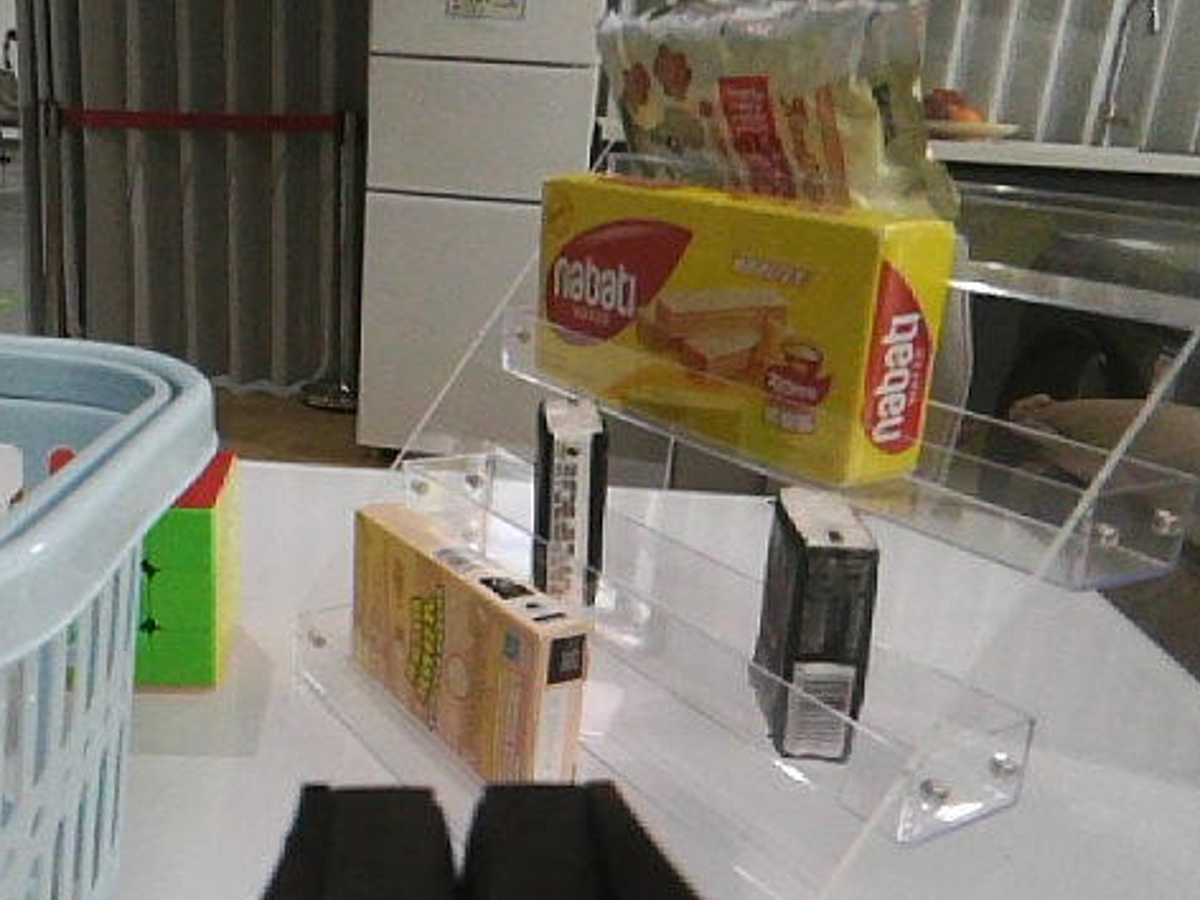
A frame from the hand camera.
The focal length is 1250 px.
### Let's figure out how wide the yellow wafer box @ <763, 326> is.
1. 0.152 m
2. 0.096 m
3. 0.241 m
2

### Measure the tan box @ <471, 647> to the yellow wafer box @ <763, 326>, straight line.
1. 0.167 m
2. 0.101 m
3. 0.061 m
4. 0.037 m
1

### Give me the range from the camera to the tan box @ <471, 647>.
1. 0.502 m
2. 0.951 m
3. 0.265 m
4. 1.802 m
1

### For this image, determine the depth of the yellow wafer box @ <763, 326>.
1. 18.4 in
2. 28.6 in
1

